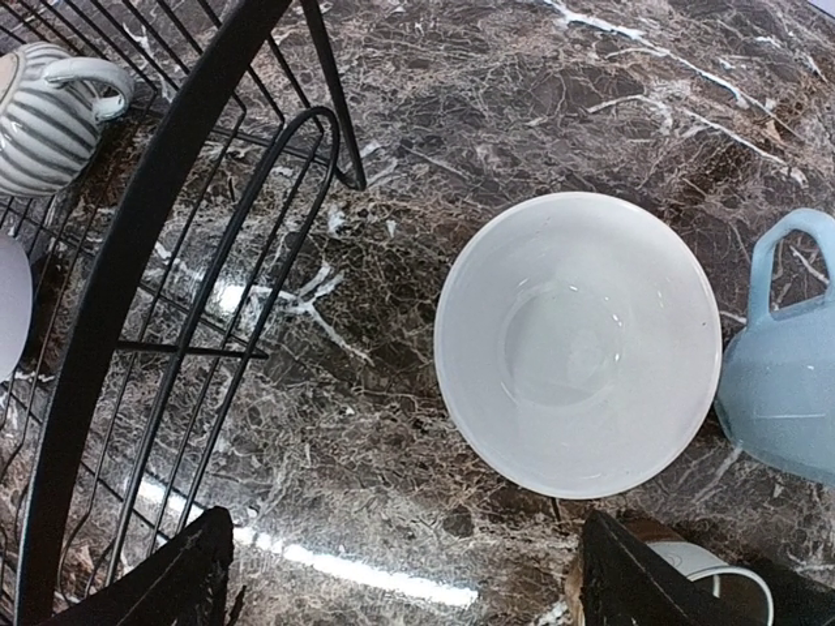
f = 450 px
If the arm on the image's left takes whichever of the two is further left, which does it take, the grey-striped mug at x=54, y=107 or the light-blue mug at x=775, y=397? the grey-striped mug
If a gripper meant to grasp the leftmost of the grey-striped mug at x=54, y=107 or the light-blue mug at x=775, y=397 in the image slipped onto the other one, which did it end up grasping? the light-blue mug
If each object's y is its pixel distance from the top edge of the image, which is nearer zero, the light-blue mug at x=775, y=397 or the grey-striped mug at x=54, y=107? the grey-striped mug
